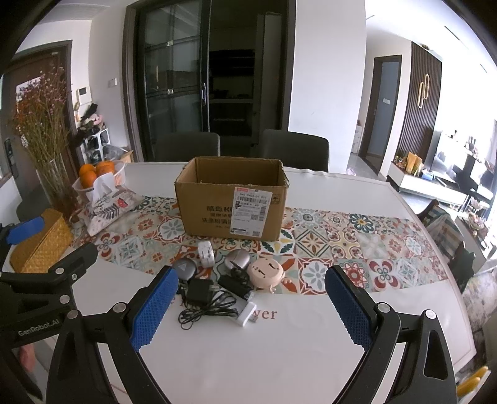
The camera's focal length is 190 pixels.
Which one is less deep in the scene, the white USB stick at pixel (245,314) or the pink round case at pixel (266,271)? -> white USB stick
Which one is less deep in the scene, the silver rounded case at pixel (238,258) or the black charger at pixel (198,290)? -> black charger
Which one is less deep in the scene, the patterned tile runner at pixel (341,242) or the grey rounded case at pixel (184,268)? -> grey rounded case
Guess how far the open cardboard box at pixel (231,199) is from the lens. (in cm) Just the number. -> 39.6
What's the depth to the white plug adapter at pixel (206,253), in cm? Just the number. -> 37.7
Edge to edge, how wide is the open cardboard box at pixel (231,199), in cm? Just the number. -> 23.7
